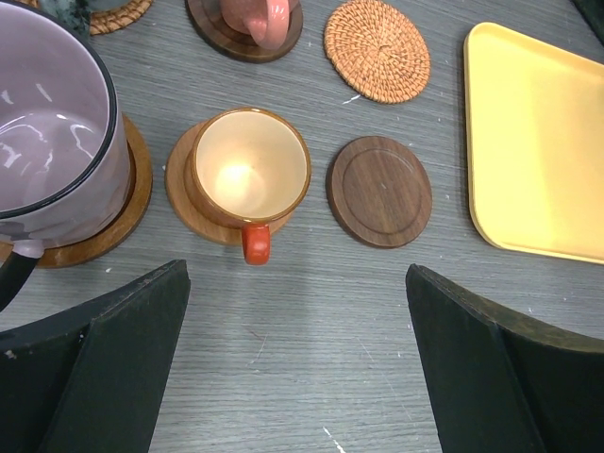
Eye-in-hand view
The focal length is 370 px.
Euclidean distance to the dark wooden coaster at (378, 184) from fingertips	15.7 cm.
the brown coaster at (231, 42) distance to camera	26.8 cm.
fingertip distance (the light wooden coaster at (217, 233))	10.3 cm.
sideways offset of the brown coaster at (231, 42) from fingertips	Left: 5.0 cm.
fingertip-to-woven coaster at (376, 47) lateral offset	Right: 6.4 cm.
